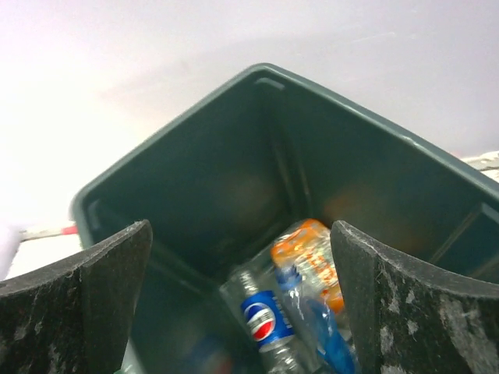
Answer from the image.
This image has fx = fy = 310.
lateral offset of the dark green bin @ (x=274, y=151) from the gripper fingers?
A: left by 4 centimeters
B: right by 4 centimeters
B
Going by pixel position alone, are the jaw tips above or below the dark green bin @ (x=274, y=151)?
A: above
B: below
B
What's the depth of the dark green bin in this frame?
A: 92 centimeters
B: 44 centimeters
B
